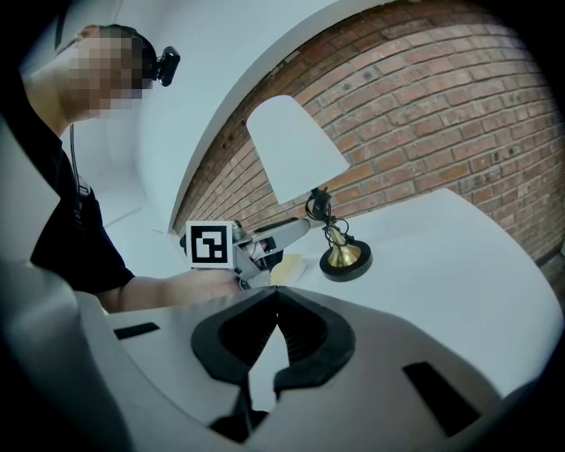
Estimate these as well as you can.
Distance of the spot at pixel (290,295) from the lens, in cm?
8.8
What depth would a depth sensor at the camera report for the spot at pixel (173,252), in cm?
214.1
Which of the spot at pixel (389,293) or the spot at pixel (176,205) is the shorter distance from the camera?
spot at pixel (389,293)
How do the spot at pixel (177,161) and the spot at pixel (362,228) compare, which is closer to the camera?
spot at pixel (362,228)
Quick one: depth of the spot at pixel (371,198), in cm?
45.1
